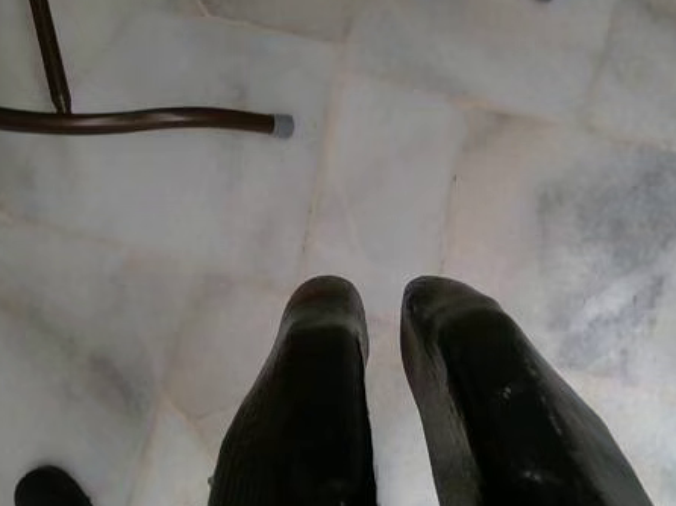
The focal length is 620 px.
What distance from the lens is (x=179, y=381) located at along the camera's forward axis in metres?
0.668

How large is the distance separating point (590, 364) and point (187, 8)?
626 millimetres

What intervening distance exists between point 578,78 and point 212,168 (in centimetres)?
42.5

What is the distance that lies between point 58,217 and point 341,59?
15.14 inches

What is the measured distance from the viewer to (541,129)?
0.685 metres

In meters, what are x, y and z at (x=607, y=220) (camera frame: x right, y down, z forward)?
(0.287, -0.035, 0.664)

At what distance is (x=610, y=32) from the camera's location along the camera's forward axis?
27.46 inches

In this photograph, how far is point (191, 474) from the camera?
64.8 cm

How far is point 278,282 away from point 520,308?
0.859 ft

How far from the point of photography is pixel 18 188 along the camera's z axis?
73.1 cm

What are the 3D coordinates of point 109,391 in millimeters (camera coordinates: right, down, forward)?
(-254, 154, 672)

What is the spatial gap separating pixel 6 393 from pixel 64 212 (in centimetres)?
21.7

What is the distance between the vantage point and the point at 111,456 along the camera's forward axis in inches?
25.94

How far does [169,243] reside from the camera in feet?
2.291

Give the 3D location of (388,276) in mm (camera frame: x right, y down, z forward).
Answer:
(54, 26, 670)

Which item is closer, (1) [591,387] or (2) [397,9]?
(1) [591,387]

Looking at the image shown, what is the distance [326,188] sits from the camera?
0.693 metres

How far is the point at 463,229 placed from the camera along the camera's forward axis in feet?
2.209

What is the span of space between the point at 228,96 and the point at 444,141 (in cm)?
26.0
